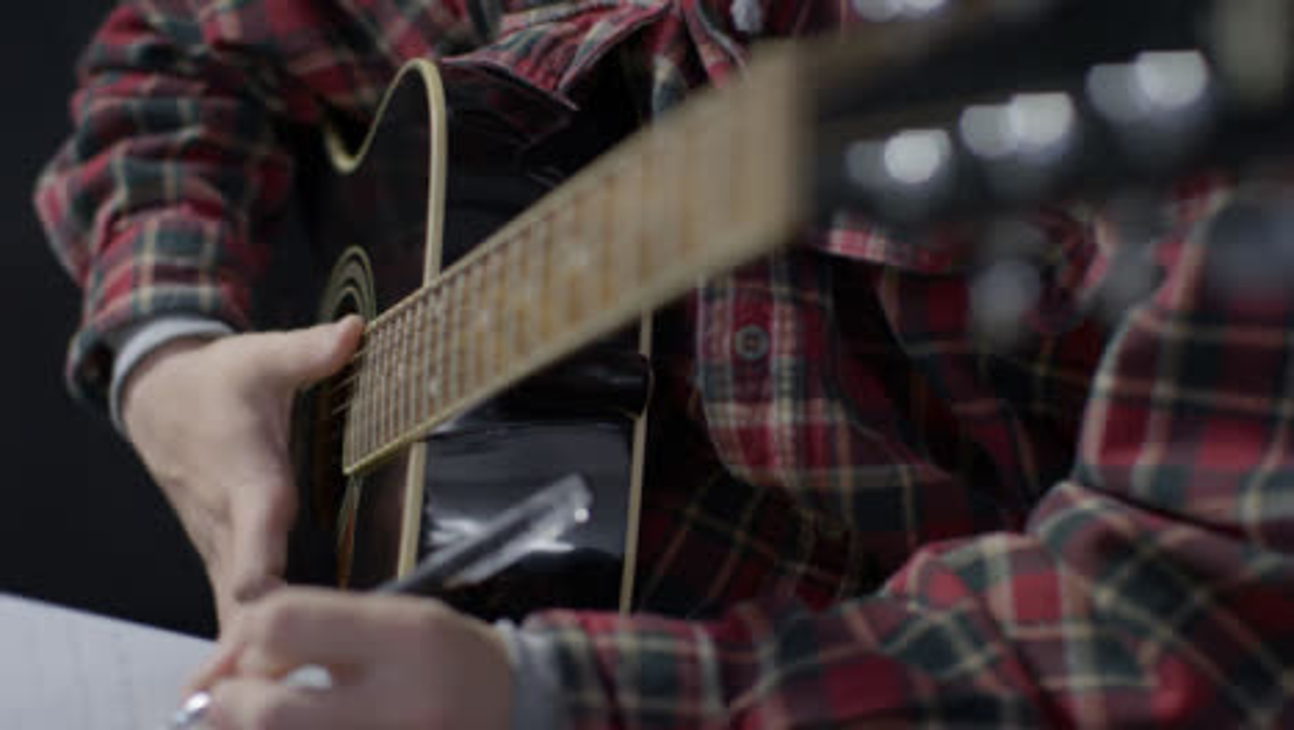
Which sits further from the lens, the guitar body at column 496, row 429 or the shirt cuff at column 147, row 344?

The shirt cuff

